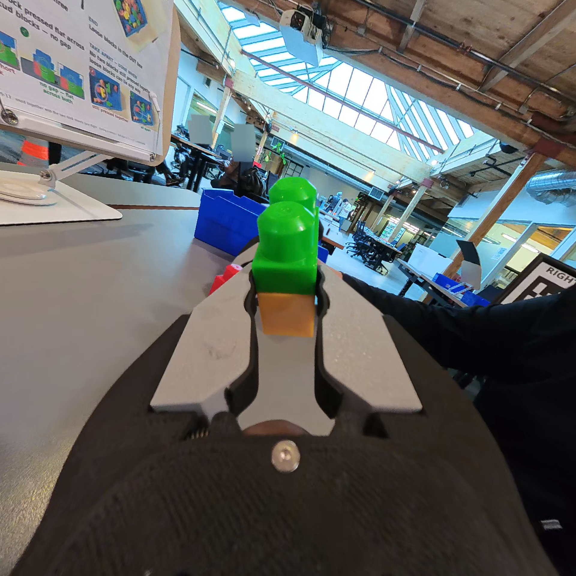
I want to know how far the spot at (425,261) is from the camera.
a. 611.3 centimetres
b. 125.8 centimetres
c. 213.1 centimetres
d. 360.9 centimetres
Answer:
d.
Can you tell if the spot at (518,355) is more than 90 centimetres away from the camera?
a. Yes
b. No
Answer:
b.
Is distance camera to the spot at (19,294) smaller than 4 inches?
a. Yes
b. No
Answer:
b.
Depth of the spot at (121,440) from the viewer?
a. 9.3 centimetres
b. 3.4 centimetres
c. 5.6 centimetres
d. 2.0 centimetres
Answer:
c.
